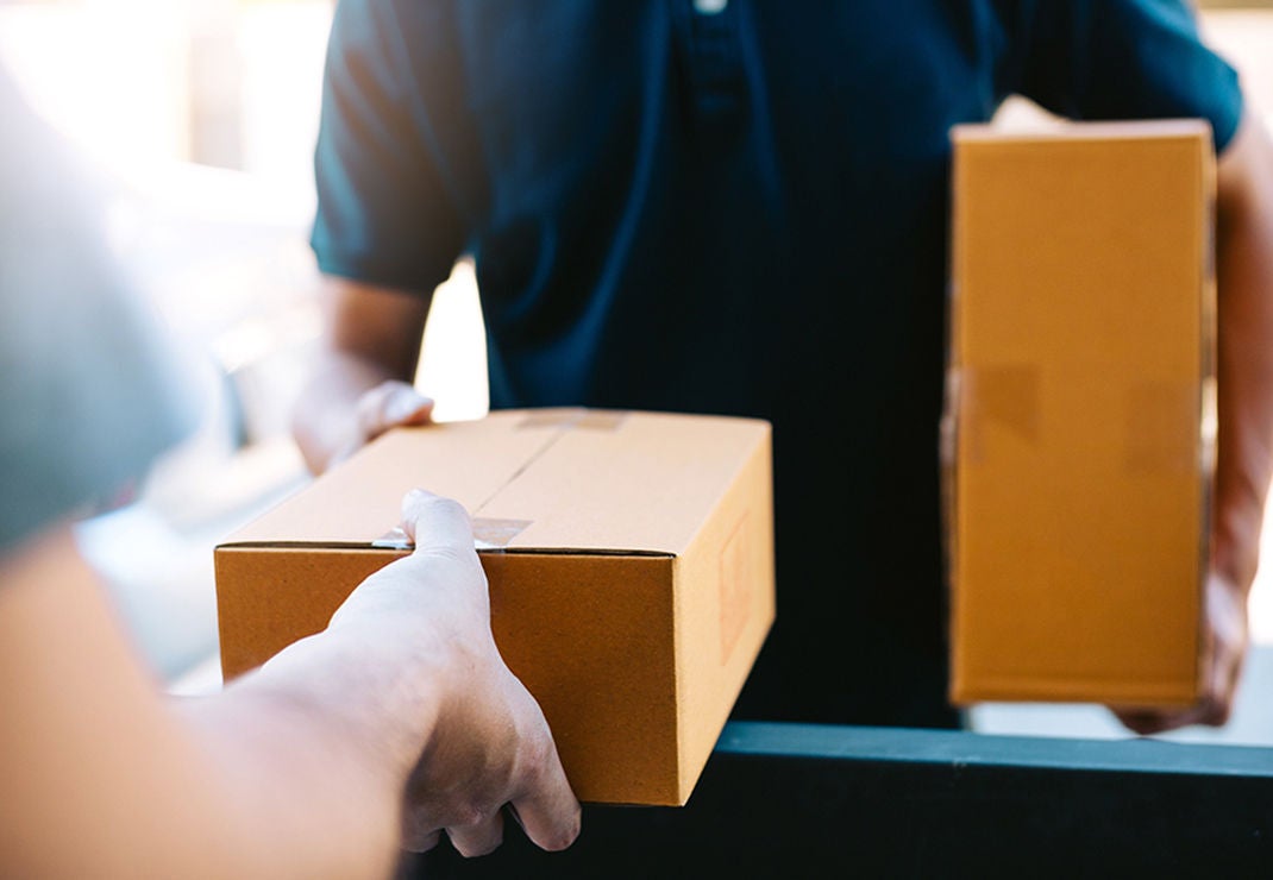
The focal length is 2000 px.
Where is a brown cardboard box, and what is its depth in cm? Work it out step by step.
Position in the image: (1083, 410)
Opposite edges: (1072, 696), (1087, 126)
Apparent span = √((1087 - 1072)² + (696 - 126)²) = 570 px
True span ≈ 35.0 cm
Depth = focal length × true span / apparent span = 2000 × 35.0 / 570 = 122.8 cm
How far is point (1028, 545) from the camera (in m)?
1.239
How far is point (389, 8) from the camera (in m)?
1.381
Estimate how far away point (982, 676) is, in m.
1.240
